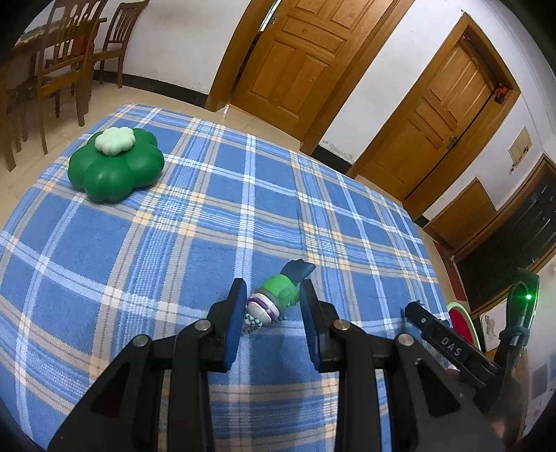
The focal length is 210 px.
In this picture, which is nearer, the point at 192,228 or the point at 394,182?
the point at 192,228

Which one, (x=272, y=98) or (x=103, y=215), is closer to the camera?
(x=103, y=215)

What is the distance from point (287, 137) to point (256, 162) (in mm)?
1683

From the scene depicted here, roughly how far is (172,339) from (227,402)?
62mm

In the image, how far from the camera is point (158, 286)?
0.120 meters

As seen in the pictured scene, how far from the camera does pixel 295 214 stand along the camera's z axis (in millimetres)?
222

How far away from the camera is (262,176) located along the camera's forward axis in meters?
0.241

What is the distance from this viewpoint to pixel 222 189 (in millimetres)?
200

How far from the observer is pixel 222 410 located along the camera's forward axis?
8.8cm

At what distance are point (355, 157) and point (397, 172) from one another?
617 millimetres

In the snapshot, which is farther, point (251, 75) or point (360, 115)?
point (251, 75)

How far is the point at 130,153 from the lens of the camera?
0.140 meters

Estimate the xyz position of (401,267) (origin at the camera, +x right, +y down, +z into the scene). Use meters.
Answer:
(0.173, 0.052, 0.252)

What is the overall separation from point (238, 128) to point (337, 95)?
79.5 centimetres

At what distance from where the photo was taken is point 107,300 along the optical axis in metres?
0.096

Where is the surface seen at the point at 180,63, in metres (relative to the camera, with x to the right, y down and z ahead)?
(-0.781, -1.365, 1.221)

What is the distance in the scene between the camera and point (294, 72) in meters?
1.428

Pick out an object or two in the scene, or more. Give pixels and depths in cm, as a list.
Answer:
- green clover-shaped container (115, 167): 12.7 cm
- blue plaid cloth (174, 243): 14.3 cm
